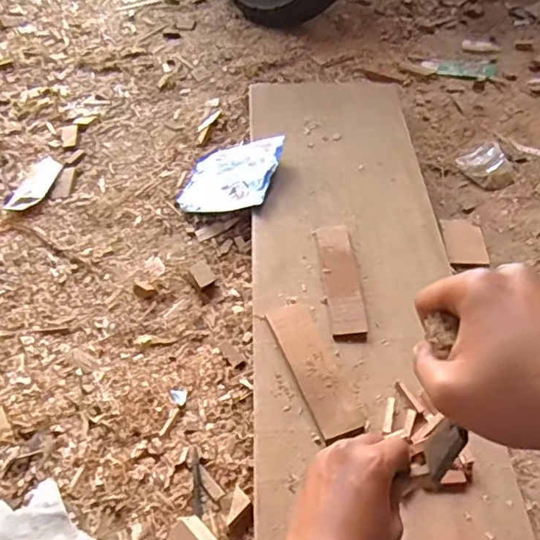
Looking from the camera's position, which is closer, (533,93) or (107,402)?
(107,402)

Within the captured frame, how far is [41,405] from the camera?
704 mm

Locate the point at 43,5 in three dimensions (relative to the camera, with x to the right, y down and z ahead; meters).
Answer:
(-0.579, -0.677, 1.452)

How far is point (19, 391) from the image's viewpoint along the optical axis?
2.343ft

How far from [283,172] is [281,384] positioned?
0.380 m

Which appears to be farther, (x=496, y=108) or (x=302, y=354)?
(x=496, y=108)

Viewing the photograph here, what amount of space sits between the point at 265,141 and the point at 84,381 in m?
0.475

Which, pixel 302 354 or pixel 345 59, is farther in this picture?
pixel 345 59

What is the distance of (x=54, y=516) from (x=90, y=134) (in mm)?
703

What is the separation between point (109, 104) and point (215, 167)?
319mm

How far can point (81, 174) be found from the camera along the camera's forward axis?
1.001 metres

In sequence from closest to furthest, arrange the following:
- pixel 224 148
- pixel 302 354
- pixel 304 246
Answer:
pixel 302 354
pixel 304 246
pixel 224 148

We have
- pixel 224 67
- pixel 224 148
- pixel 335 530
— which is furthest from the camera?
pixel 224 67

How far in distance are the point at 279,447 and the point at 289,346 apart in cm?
12.6

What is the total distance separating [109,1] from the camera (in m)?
1.469

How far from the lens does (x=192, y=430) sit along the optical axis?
687mm

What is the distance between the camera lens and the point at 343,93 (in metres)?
1.064

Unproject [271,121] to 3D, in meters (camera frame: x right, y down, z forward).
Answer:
(0.002, -0.263, 1.008)

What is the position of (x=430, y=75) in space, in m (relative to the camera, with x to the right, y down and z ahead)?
(0.329, -0.398, 1.163)

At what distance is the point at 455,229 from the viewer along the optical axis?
0.897 m

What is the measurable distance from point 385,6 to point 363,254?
879 millimetres

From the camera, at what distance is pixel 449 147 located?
3.396 feet

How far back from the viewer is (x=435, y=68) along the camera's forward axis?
1.185 m
